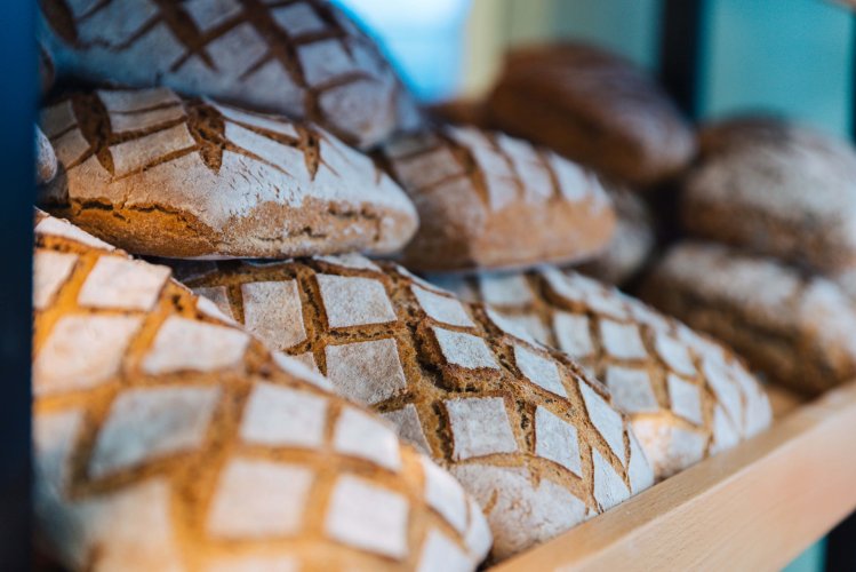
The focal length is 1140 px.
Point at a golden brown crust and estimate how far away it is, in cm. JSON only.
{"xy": [592, 111], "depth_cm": 103.2}
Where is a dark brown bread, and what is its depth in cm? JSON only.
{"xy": [448, 386], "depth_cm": 61.0}
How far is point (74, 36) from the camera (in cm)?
68.0
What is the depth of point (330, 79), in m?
0.73
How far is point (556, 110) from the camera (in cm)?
105.2
